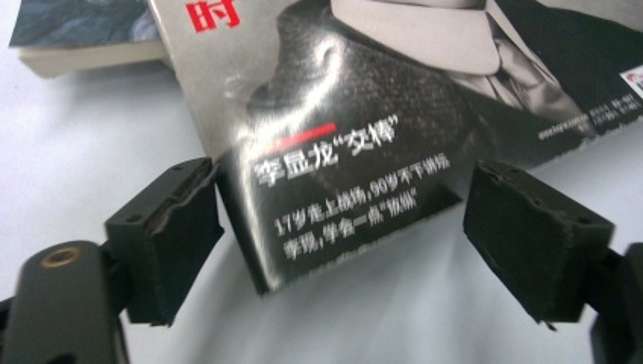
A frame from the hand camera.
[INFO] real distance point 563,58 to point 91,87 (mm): 198
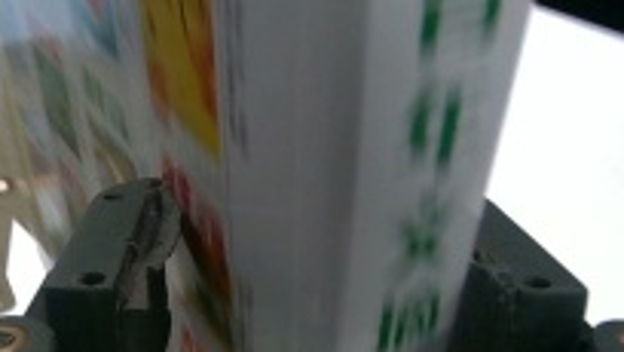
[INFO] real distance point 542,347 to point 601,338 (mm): 7
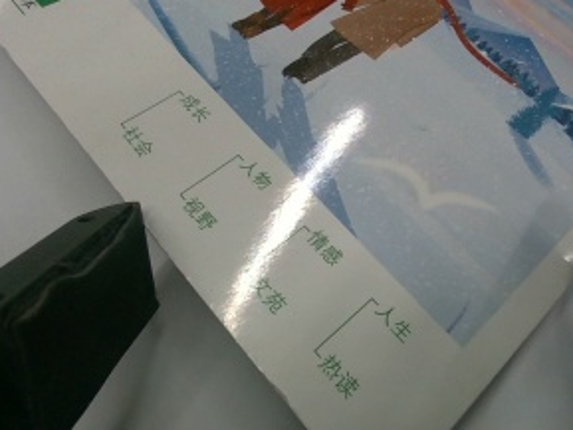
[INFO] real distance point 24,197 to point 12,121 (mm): 24
